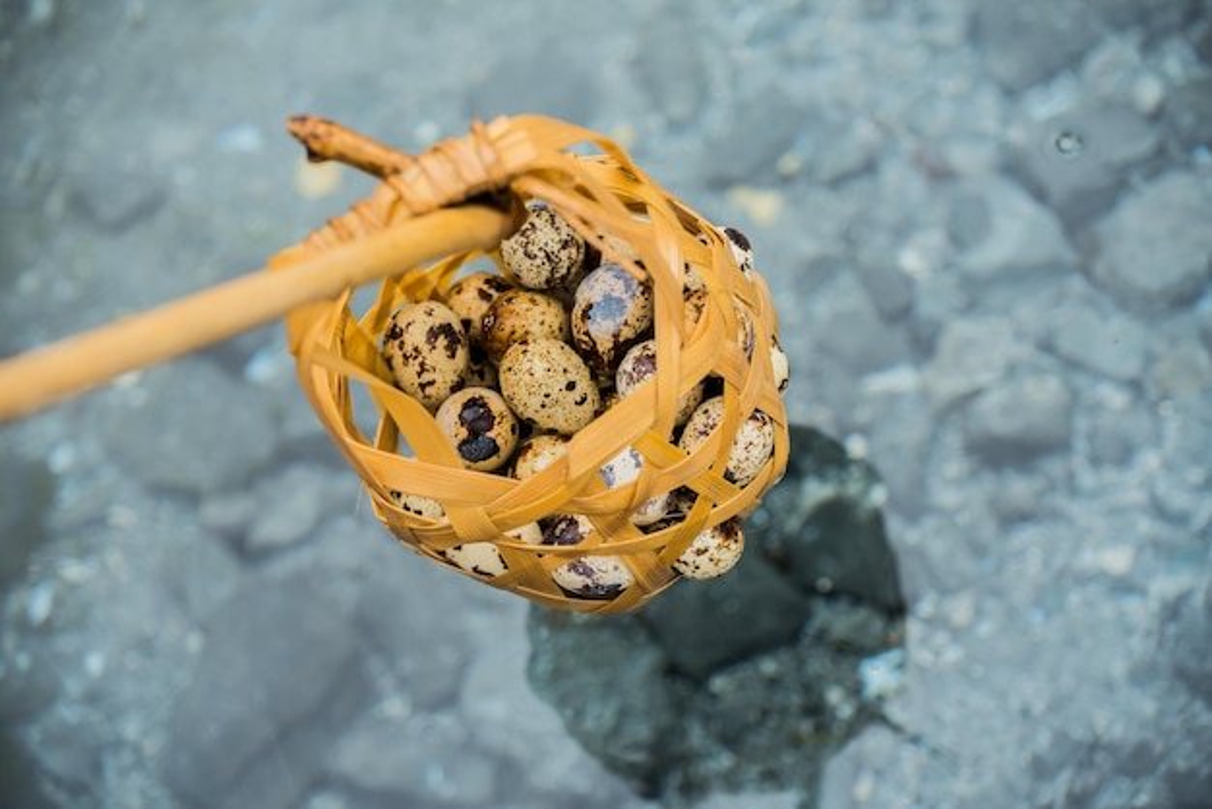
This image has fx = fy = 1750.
the cream colored egg at 426,351 - width: 26 millimeters
the woven bamboo basket span across: 166 millimeters
true distance the speckled quail egg at 610,316 to the cream colored egg at 426,351: 59 millimeters
the speckled quail egg at 610,316 width, estimated: 25 millimeters
